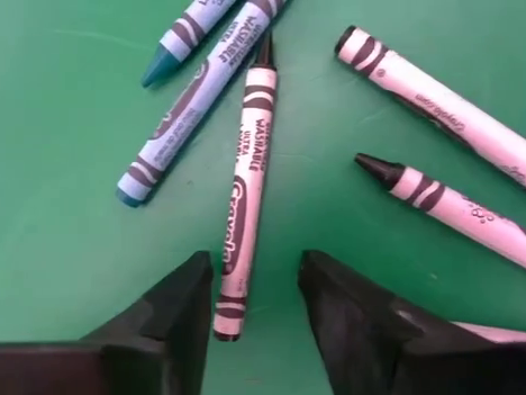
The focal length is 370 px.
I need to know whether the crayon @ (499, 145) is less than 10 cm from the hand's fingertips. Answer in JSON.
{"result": true}
